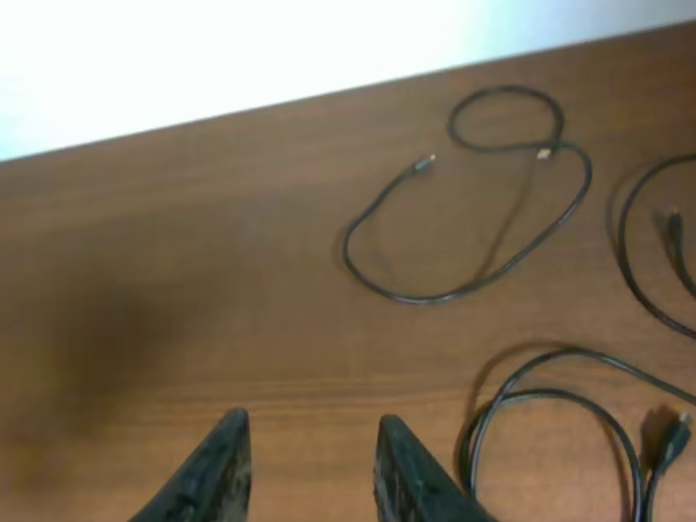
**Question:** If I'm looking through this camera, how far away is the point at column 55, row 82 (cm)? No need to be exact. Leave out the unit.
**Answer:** 65

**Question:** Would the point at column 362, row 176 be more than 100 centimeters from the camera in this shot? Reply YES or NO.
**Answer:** NO

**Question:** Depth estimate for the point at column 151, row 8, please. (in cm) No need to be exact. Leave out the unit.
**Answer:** 57

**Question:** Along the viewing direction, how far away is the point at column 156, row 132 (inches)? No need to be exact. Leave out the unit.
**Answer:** 29

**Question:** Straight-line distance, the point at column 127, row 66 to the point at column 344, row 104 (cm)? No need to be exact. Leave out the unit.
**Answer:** 28

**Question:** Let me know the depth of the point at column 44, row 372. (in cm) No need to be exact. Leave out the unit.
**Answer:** 56

